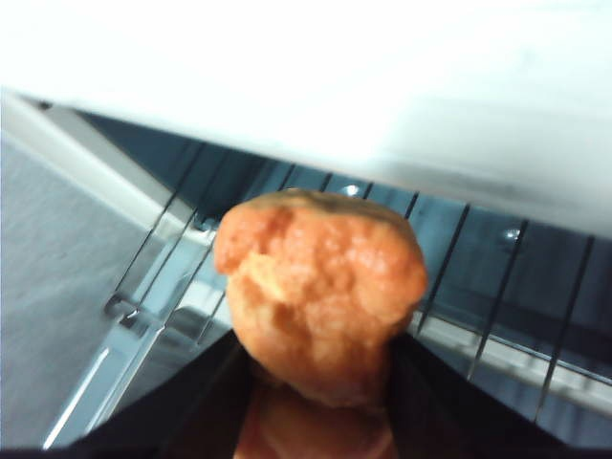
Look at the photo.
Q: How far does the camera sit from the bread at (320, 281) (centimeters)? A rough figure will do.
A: approximately 9 centimeters
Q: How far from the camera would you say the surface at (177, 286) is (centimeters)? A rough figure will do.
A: approximately 27 centimeters
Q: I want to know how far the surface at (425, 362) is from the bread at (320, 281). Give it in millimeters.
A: approximately 29 millimeters
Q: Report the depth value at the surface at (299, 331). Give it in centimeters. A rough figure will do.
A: approximately 9 centimeters
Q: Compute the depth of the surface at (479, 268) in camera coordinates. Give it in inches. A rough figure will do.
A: approximately 9 inches
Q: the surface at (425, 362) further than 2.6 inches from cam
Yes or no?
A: yes
